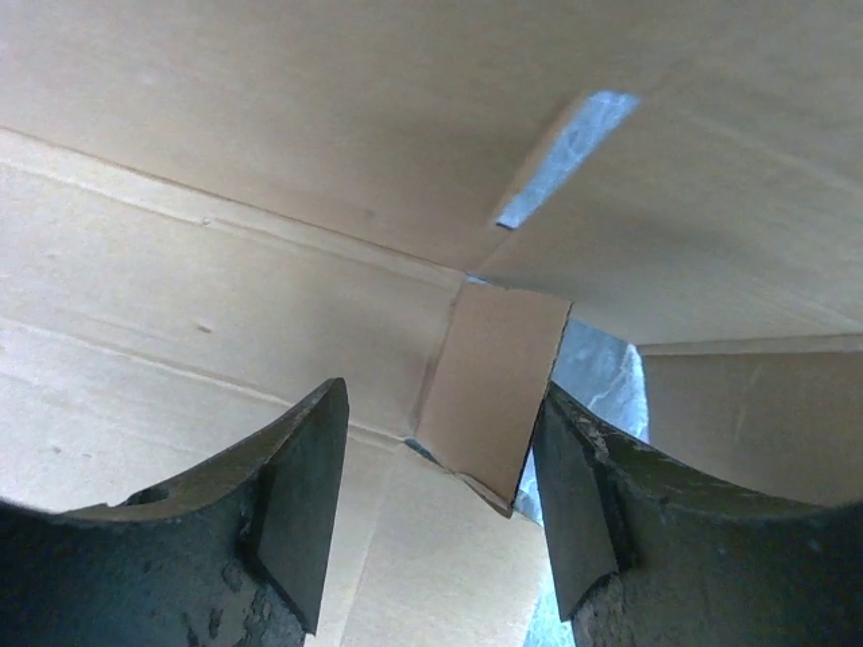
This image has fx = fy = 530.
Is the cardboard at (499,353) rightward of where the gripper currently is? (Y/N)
Y

